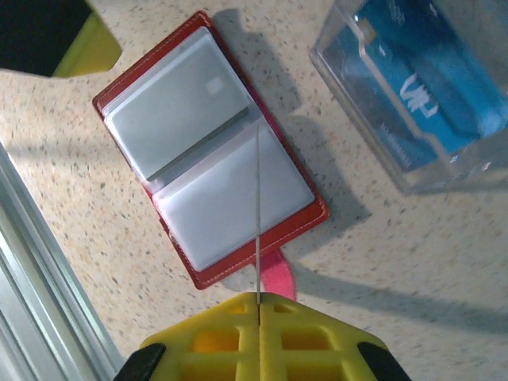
How far from the camera would you say the card holder at x=184, y=114 is in mm? Approximately 202 mm
Compute the up-down displacement of the card holder at x=184, y=114 from the gripper's pointing axis in the gripper frame. Measure in mm. 29 mm up
Does the card holder at x=184, y=114 lie left or right of the jaws? Left
